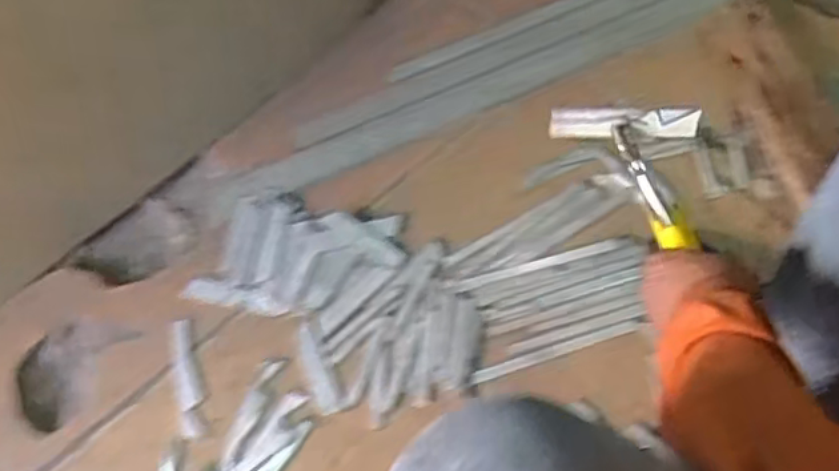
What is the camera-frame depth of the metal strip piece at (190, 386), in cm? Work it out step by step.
Edges: (183, 319), (195, 439)
Physical span parallel to the image plane ≈ 12.4 cm
Span in pixels = √((195 - 183)² + (439 - 319)²) = 121 px
Focal length ≈ 780 px
Depth = focal length × physical span / span in pixels = 780 × 12.4 / 121 = 79.9 cm
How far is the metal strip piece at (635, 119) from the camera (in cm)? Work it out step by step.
Edges: (549, 122), (699, 122)
Physical span parallel to the image plane ≈ 13.5 cm
Span in pixels = 699 - 549 = 150 px
Depth = focal length × physical span / span in pixels = 780 × 13.5 / 150 = 70.2 cm
